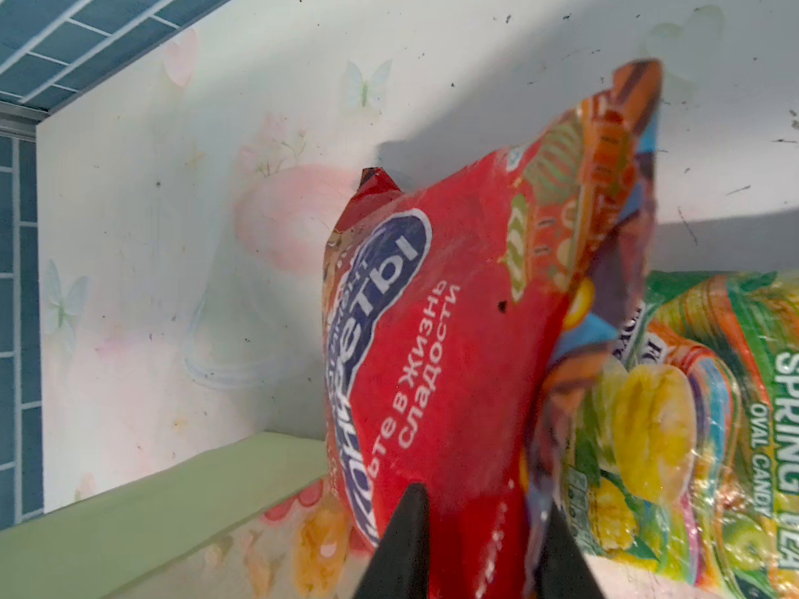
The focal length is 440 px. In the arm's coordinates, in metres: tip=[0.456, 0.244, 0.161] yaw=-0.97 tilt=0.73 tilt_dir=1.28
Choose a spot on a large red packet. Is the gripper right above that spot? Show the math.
Large red packet: at (420, 341)
Where the gripper would land: (591, 395)
Error right in the picture ≈ -0.013 m
Error up in the picture ≈ 0.031 m
Picture right, in the arm's axes = (cos(yaw), sin(yaw)) = (cos(-0.97), sin(-0.97)) = (0.565, -0.825)
Picture up, in the arm's axes = (-sin(yaw), cos(yaw)) = (0.825, 0.565)
Move = error right * picture right + error up * picture up = -0.013 * (0.565, -0.825) + 0.031 * (0.825, 0.565) = (0.018, 0.028) m
New position = tip + move = (0.456, 0.244) + (0.018, 0.028) = (0.474, 0.272) m
Distance to move = sqrt(0.018^2 + 0.028^2) = 0.033 m
Lined up (within 0.02 m)? 0.033 >= 0.02, so no
